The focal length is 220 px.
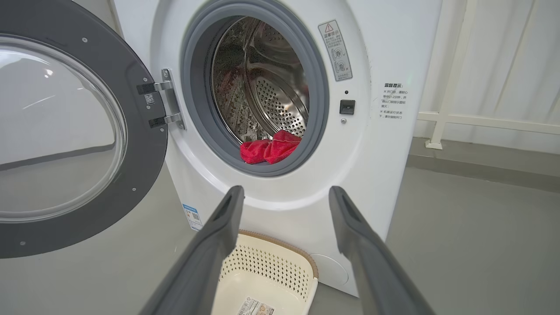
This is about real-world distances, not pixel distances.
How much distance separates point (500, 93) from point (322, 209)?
3.274ft

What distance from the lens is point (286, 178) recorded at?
45.1 centimetres

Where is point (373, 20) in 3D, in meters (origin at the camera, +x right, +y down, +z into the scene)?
(0.113, -0.164, 0.251)

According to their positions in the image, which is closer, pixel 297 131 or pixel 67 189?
pixel 67 189

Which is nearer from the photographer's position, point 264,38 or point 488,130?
point 264,38

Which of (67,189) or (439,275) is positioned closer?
(67,189)

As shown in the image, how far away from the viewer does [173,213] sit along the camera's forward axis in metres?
0.84

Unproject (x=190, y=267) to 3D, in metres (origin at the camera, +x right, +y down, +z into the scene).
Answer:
(-0.025, 0.031, 0.059)

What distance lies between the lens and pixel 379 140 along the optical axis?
309 millimetres

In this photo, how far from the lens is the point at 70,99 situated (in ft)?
1.15

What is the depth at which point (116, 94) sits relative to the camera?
400mm

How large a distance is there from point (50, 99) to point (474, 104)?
135.5 centimetres

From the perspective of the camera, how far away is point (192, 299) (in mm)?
52

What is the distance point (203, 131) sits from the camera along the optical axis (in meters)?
0.51

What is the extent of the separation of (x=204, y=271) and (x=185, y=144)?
542mm

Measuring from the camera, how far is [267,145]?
53.7 centimetres

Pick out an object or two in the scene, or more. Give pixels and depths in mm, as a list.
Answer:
- white rail [481, 120]: 858 mm
- cream basket [263, 267]: 551 mm
- white washing machine [385, 52]: 259 mm

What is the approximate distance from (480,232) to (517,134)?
24.13 inches
